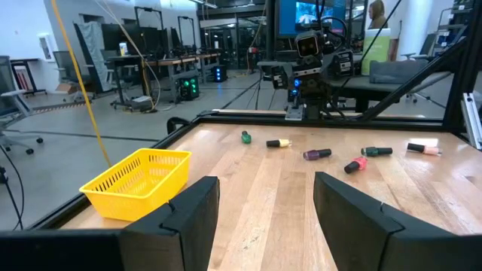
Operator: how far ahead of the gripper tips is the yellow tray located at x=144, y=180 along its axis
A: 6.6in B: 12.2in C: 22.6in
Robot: B: 12.2in
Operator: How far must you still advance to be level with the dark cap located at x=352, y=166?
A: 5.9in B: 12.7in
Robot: B: 12.7in
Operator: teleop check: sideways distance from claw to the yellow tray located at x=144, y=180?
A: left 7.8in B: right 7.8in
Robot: A: left 7.8in
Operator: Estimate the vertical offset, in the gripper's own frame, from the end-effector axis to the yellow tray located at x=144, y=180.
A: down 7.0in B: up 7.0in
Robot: A: down 7.0in
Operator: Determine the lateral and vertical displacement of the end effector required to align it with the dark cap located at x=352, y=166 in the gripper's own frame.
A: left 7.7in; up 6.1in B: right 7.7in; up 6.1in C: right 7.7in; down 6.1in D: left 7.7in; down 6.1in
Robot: C: right 7.7in; down 6.1in
